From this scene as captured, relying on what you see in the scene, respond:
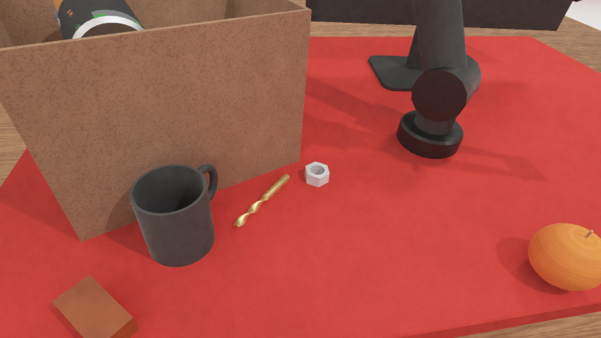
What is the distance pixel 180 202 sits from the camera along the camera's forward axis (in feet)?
1.339

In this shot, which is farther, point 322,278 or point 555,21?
point 555,21

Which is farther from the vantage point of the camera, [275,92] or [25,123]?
[275,92]

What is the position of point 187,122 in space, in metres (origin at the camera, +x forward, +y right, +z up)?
(0.377, -0.125, 0.052)

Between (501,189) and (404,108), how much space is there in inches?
9.44

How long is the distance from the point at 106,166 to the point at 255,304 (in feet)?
0.687

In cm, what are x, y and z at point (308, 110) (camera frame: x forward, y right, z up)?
(64.1, 1.5, 11.1)

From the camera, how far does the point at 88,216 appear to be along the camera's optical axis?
1.233ft

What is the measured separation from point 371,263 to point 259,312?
13.8 cm

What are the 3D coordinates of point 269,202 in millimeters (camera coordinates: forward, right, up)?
(455, -42, -45)

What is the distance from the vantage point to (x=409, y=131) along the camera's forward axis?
21.54 inches

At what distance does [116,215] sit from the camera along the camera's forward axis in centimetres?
39.5

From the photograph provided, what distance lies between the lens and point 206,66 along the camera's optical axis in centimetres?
35.1

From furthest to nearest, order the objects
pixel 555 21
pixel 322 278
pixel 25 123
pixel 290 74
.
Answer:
pixel 555 21
pixel 290 74
pixel 322 278
pixel 25 123

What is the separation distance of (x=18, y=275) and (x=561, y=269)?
563 mm

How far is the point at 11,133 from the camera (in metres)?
1.892

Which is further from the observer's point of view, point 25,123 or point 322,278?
point 322,278

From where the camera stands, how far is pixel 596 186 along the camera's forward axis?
20.72 inches

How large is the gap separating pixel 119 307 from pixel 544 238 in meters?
0.440

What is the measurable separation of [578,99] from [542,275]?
1.900 feet

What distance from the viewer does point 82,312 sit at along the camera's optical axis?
1.003 feet

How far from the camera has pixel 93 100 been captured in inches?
12.18

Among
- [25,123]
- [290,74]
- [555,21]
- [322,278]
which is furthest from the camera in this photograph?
[555,21]
